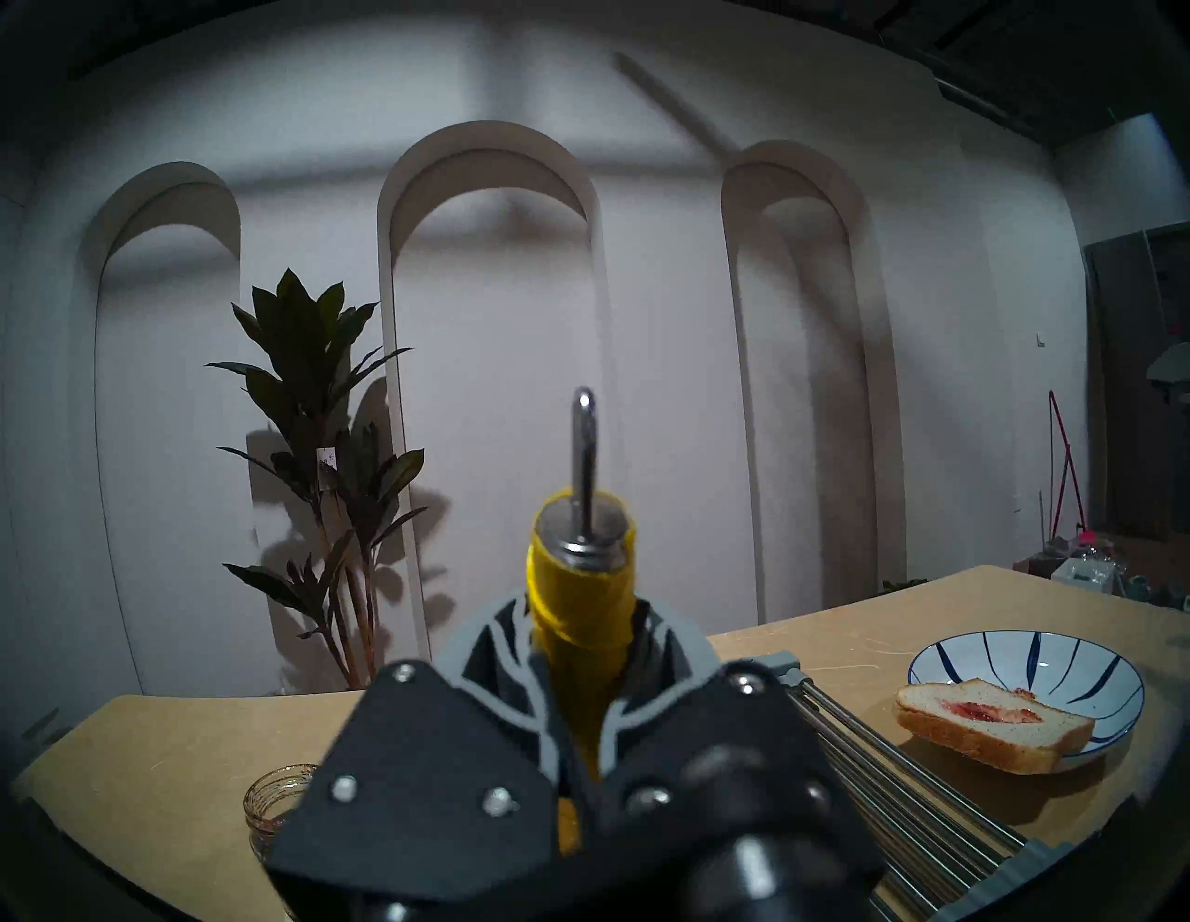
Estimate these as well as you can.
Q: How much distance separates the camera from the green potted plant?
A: roughly 137.7 cm
